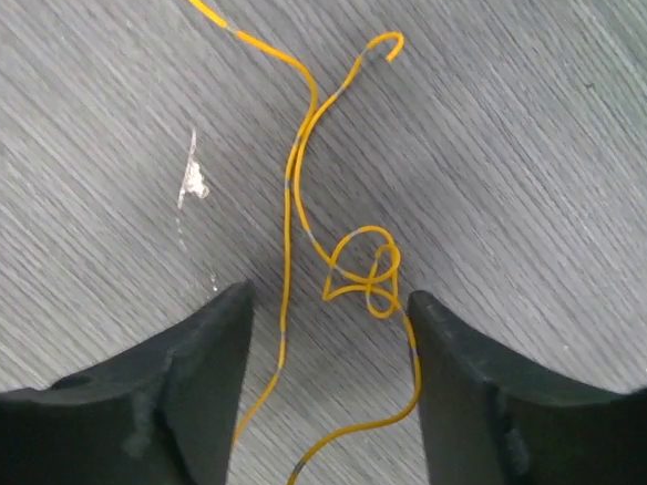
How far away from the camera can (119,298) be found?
0.500ft

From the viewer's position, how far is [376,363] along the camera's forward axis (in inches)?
6.26

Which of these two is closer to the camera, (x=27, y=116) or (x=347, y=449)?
(x=27, y=116)

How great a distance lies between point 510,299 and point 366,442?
6.9 cm

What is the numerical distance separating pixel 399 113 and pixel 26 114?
0.360 ft

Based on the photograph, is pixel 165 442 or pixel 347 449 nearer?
pixel 165 442

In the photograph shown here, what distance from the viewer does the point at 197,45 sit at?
0.139 meters

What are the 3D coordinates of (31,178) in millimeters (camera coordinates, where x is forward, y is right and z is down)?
(145, -87, -19)

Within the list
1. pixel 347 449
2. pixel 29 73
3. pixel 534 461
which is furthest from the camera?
pixel 347 449

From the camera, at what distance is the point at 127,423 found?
64 mm

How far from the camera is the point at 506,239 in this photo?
15.3cm

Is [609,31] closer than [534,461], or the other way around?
[534,461]

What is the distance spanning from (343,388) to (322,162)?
0.075 metres

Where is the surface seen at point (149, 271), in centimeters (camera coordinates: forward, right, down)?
(15.1, -5.4, 0.9)

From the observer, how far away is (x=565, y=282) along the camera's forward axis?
15.6 cm

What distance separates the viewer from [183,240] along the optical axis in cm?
15.0

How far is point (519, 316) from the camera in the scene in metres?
0.158

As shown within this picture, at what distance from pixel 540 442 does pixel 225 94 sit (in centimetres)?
12.3

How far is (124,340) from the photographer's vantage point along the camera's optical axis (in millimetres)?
155

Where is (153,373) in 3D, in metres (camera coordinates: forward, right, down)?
(0.081, -0.028, 0.022)

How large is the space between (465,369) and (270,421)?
96 mm

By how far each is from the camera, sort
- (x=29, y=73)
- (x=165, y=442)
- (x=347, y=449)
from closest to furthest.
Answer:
(x=165, y=442)
(x=29, y=73)
(x=347, y=449)
